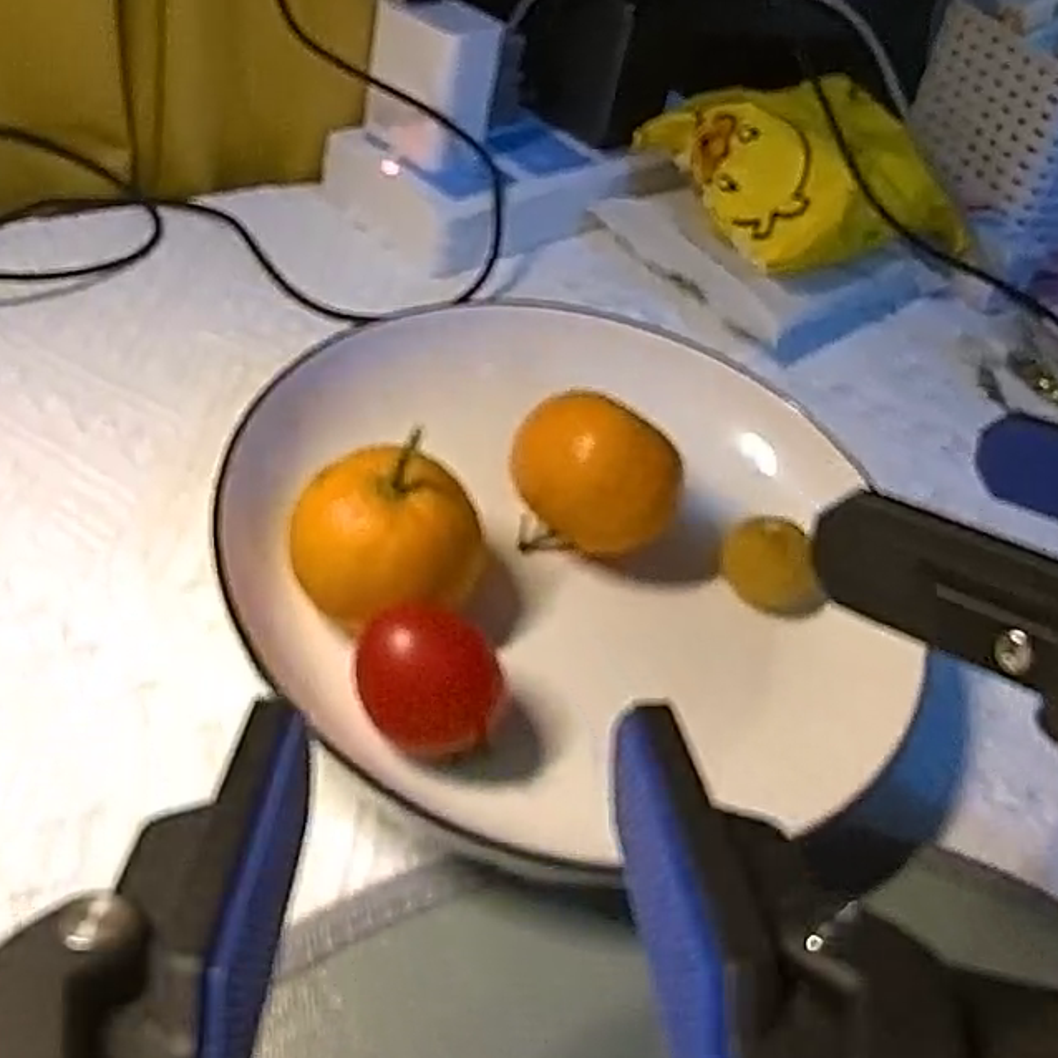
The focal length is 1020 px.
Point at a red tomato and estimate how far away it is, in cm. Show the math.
Position in the image: (427, 670)
Endpoints: (401, 606), (456, 755)
Span in the image = sqrt((456 - 401)^2 + (755 - 606)^2) = 159 px
Actual span ≈ 3.3 cm
Distance from the camera = focal length * actual span / span in the image = 1020 * 3.3 / 159 = 21.2 cm
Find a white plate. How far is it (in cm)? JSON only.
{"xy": [795, 708], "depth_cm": 23.9}
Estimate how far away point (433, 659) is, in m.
0.199
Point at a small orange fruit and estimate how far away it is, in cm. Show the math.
Position in the image: (380, 528)
Endpoints: (293, 567), (474, 506)
Span in the image = sqrt((474 - 293)^2 + (567 - 506)^2) = 191 px
Actual span ≈ 4.2 cm
Distance from the camera = focal length * actual span / span in the image = 1020 * 4.2 / 191 = 22.4 cm
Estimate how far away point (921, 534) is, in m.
0.135
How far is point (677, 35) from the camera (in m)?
0.372
